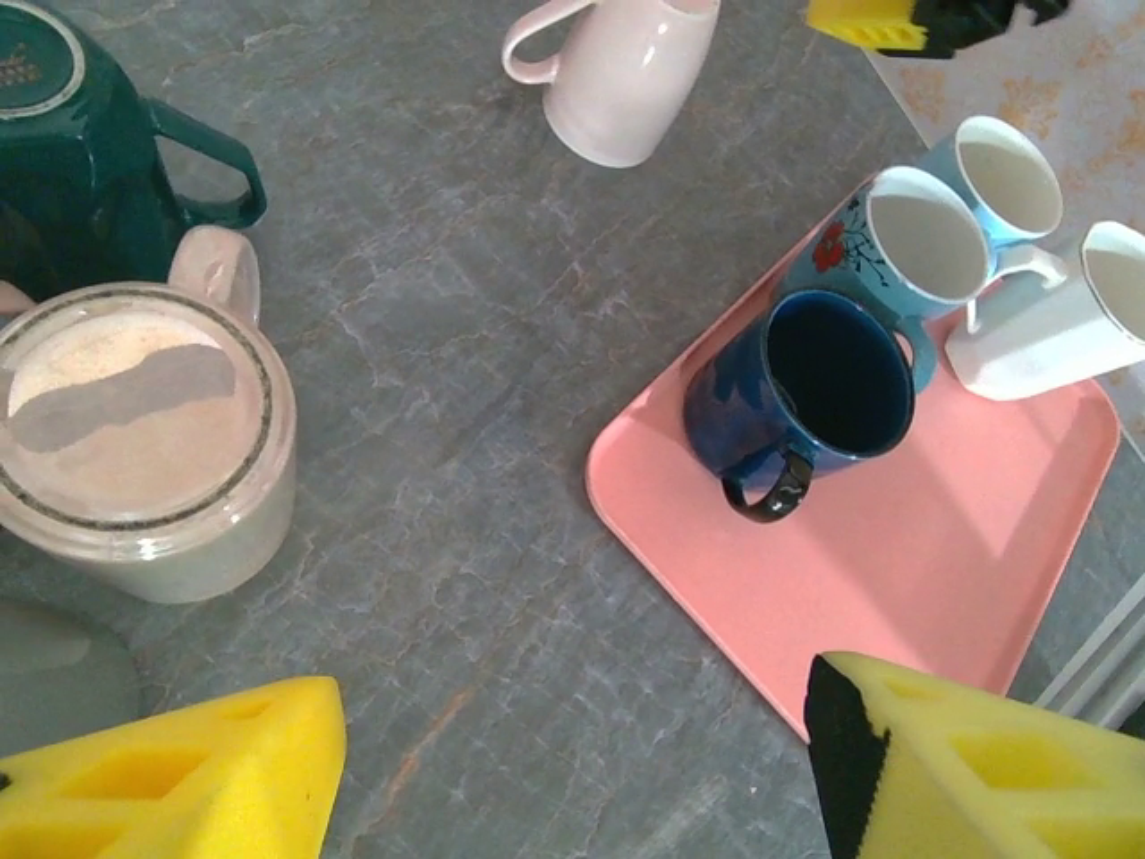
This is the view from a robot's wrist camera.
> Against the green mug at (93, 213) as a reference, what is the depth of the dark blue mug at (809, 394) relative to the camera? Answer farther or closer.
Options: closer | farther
farther
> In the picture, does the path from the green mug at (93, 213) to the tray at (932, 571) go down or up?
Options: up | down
down
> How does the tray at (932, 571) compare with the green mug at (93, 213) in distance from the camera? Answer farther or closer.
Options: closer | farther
farther
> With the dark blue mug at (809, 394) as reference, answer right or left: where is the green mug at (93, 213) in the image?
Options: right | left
left
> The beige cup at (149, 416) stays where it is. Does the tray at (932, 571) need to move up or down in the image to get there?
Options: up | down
up
